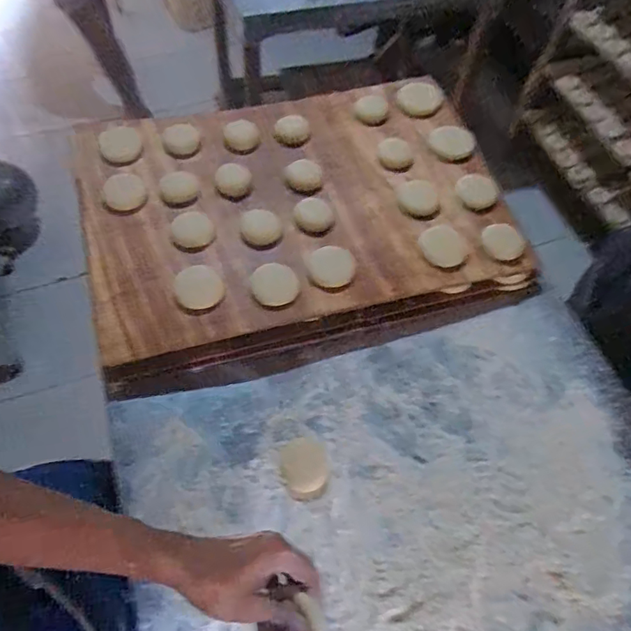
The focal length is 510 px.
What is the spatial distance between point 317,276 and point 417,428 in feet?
0.765

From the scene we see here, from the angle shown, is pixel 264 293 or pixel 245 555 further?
pixel 264 293

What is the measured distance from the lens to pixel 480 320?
69.6 centimetres

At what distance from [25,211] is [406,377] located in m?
1.948

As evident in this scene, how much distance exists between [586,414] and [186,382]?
0.510 m

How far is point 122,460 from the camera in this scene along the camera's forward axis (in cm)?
58.4

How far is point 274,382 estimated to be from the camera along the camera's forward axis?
646 millimetres

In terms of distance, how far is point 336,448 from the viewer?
60.2 centimetres

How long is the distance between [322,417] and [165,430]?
0.621ft

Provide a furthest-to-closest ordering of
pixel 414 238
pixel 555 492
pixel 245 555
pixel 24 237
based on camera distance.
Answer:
pixel 24 237 > pixel 414 238 > pixel 555 492 > pixel 245 555

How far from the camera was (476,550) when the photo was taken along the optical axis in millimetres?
541

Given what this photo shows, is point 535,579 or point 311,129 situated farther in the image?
point 311,129

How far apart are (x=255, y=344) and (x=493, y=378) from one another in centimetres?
31.0

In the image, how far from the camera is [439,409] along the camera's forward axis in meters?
0.631

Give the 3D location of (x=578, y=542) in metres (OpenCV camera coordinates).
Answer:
(0.286, 0.246, 0.548)

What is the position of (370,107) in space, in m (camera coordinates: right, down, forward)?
(0.092, -0.350, 0.851)

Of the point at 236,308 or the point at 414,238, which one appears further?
the point at 414,238

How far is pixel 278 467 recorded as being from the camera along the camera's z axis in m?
0.585

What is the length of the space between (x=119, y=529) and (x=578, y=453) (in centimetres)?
51.5

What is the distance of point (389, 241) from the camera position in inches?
28.16

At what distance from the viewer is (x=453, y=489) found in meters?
0.579

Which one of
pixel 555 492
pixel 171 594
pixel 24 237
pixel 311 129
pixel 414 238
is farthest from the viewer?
pixel 24 237

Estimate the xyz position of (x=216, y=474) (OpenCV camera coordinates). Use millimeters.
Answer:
(-113, 182, 578)
